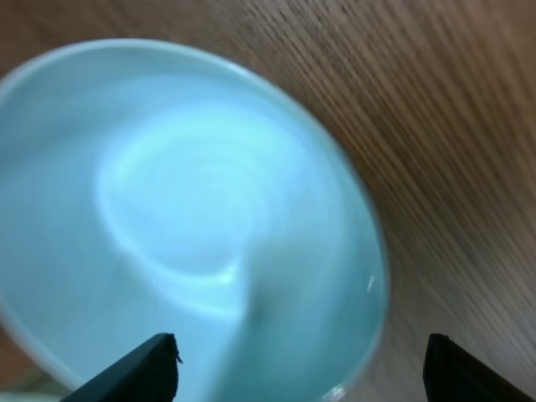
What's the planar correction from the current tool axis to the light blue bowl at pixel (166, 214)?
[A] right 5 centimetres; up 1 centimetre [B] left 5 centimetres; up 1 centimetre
B
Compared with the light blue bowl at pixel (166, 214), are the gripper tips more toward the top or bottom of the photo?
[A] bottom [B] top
A
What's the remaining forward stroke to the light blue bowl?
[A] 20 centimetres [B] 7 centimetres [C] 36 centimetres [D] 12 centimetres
B
